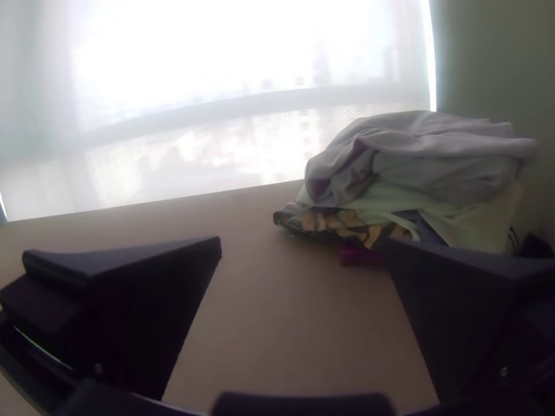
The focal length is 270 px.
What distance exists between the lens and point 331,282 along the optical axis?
28.5 centimetres

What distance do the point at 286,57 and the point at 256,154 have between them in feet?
0.931

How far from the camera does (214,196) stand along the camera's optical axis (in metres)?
0.555

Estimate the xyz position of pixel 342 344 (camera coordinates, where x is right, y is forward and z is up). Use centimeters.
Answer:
(5.4, 20.9, -12.4)

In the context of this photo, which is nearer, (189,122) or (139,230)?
(139,230)

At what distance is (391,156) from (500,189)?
126 millimetres

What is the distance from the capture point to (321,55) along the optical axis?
62.5 centimetres

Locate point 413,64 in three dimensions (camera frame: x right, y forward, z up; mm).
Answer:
(406, 635, 428)

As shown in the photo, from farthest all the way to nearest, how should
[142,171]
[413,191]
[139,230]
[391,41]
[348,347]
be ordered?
[142,171] → [391,41] → [139,230] → [413,191] → [348,347]

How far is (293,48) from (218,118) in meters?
0.281

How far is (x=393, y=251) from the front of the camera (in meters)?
0.094

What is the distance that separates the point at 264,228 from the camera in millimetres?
415

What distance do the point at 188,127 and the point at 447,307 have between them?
745mm

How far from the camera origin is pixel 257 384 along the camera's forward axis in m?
0.184

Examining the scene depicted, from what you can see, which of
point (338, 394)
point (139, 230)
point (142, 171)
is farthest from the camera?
point (142, 171)

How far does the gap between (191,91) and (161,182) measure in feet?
0.954

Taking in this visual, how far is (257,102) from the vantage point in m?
0.675

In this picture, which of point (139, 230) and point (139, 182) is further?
point (139, 182)

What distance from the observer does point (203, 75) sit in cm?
63.4

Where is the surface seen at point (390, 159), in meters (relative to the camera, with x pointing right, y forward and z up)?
(0.120, 0.261, 0.051)

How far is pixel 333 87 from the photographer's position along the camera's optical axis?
66.5 centimetres

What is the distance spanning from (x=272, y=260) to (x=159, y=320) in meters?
0.275
